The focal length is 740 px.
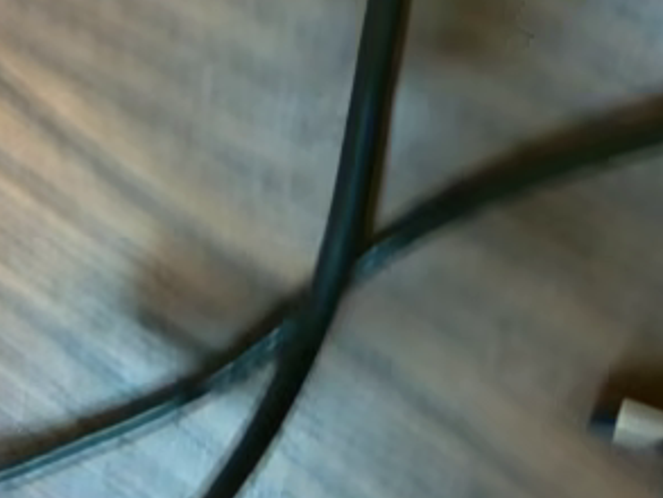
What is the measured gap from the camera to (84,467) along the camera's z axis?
135 millimetres

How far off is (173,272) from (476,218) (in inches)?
1.97

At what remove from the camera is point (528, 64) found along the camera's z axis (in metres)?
0.104

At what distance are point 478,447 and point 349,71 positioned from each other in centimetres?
6.2

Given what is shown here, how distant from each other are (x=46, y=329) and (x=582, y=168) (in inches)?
3.67

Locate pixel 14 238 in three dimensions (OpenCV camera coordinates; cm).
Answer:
(-5.5, -0.2, 12.6)

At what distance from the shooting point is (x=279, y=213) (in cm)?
11.6

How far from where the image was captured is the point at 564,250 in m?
0.109

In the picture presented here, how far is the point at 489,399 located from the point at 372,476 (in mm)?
24

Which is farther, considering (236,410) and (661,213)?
(236,410)

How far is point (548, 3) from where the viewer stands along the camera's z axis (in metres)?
0.101

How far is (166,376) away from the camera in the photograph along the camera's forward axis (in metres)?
0.127

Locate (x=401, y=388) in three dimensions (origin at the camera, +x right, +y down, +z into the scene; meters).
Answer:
(0.011, 0.022, 0.119)

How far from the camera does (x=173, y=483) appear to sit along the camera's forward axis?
132 millimetres

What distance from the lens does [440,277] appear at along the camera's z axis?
114 millimetres

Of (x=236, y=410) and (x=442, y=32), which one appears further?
(x=236, y=410)

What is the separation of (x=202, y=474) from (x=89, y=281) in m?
0.039

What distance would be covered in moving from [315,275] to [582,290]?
40 millimetres

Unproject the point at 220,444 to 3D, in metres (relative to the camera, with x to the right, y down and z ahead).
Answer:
(-0.019, 0.034, 0.128)

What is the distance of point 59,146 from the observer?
0.120m
